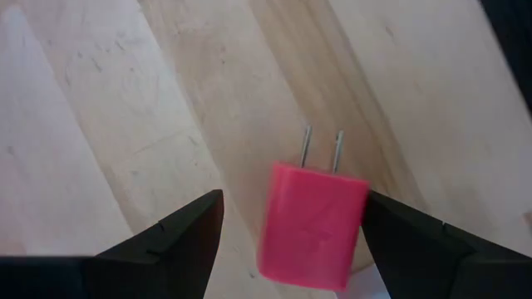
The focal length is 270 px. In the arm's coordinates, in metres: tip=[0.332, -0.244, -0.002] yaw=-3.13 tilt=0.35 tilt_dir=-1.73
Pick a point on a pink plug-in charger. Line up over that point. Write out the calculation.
Pink plug-in charger: at (317, 203)
Where the gripper would land: (293, 199)
Error right in the picture ~ 0.004 m
Error up in the picture ~ 0.003 m
Picture right, in the arm's axes = (cos(yaw), sin(yaw)) = (cos(-3.13), sin(-3.13)) = (-1.000, -0.012)
Picture up, in the arm's axes = (-sin(yaw), cos(yaw)) = (0.012, -1.000)
Move = error right * picture right + error up * picture up = 0.004 * (-1.000, -0.012) + 0.003 * (0.012, -1.000) = (-0.004, -0.003) m
Target = tip + move = (0.332, -0.244) + (-0.004, -0.003) = (0.328, -0.247) m
Length of the move = sqrt((-0.004)**2 + (-0.003)**2) = 0.005 m
Lined up to begin with (within 0.02 m)? 0.005 < 0.02, so yes
